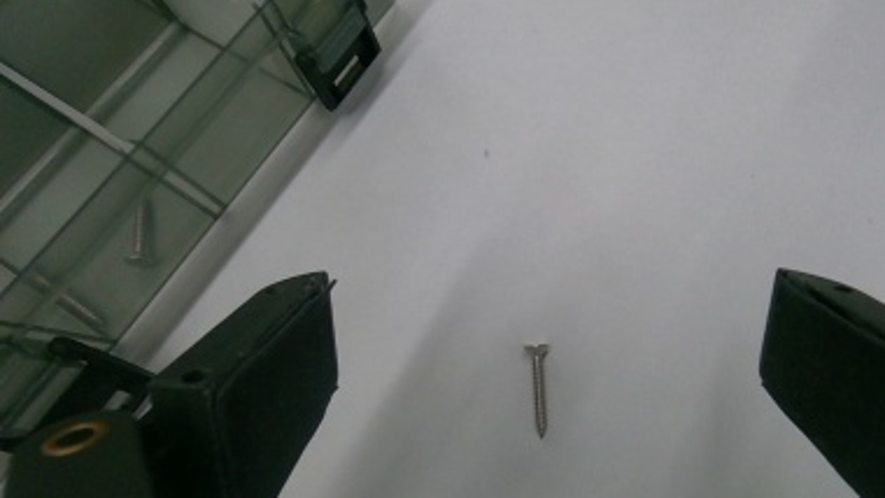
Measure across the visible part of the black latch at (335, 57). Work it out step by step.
True size ≈ 2.7 cm
Opposite edges: (311, 84), (370, 21)
Size in pixels = √((370 - 311)² + (84 - 21)²) = 86 px
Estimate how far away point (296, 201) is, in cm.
15.6
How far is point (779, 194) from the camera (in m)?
0.154
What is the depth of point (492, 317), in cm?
14.5
